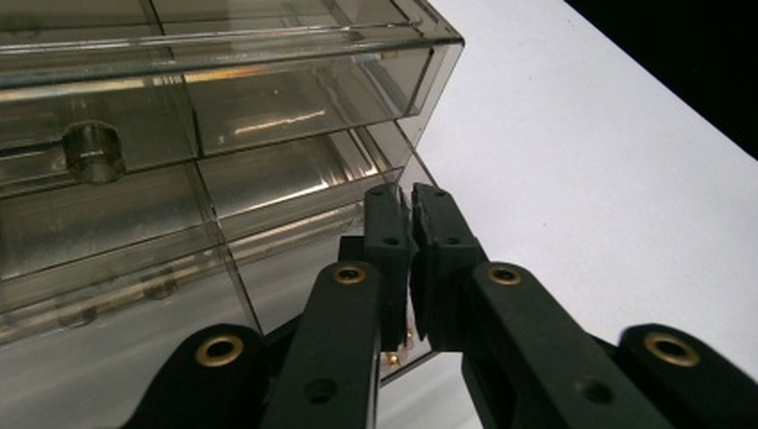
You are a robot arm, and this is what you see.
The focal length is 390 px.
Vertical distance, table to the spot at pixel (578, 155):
0 cm.
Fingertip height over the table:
7 cm.
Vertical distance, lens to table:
16 cm.
